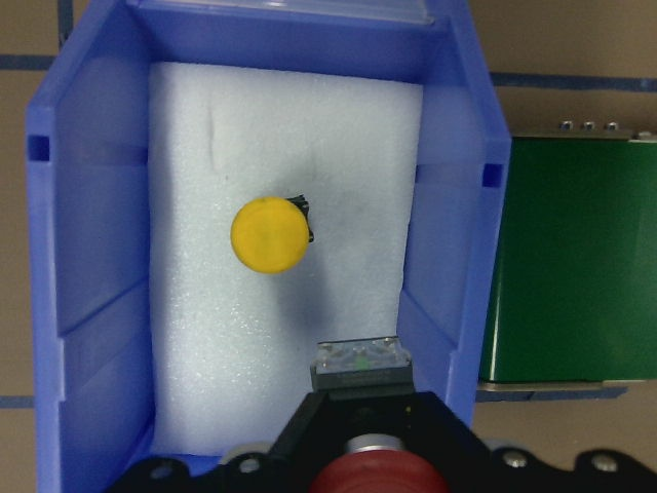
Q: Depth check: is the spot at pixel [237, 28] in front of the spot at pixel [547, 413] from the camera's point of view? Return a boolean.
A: True
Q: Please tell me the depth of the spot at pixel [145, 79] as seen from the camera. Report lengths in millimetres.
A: Approximately 286 millimeters.
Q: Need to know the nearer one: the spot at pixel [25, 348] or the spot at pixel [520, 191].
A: The spot at pixel [520, 191].
